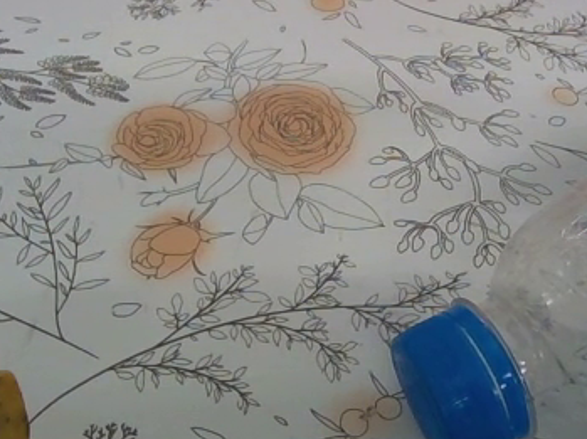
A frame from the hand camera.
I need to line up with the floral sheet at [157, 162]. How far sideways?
left 6 cm
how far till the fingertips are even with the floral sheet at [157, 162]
about 11 cm
